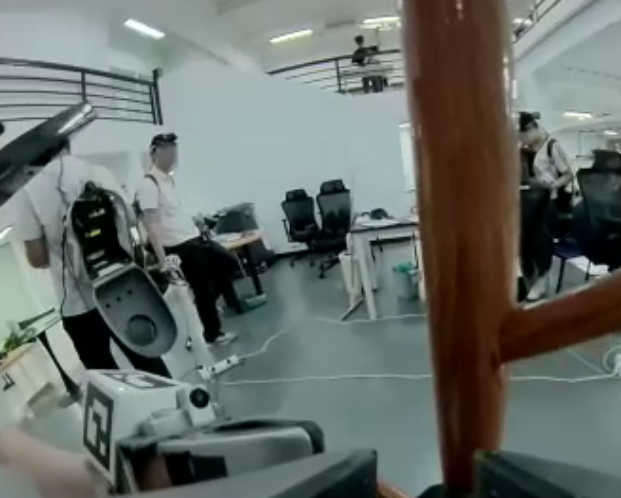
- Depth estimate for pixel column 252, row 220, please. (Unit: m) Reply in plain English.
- Maybe 5.08 m.
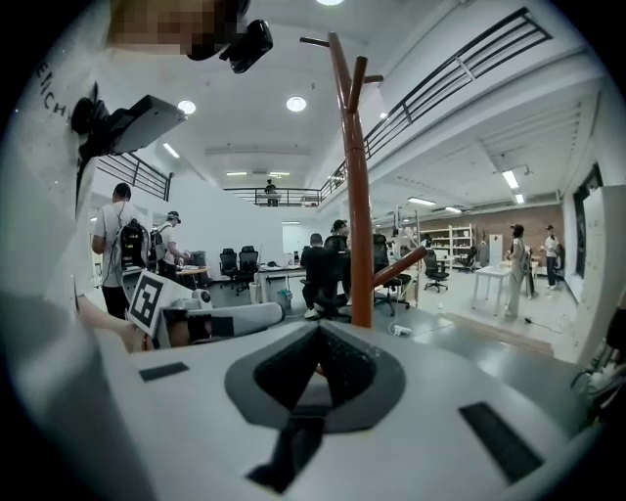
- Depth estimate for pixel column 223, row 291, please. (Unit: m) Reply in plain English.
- Maybe 3.60 m.
